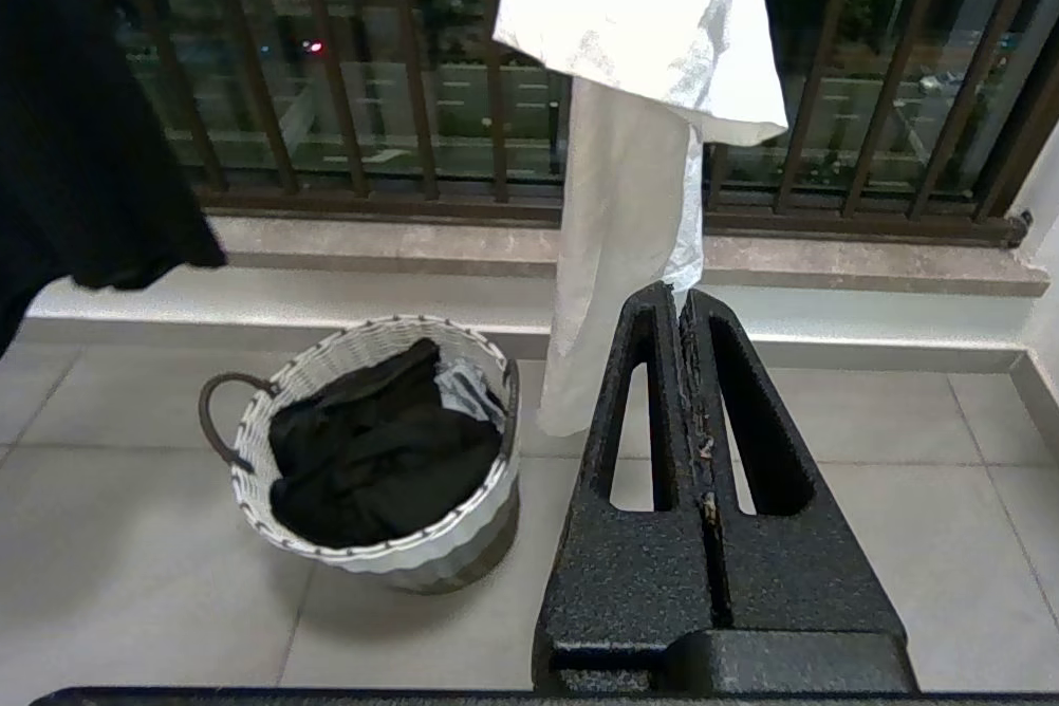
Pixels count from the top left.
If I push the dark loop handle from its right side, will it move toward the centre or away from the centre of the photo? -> Away from the centre
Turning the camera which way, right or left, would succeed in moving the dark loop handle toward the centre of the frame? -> Left
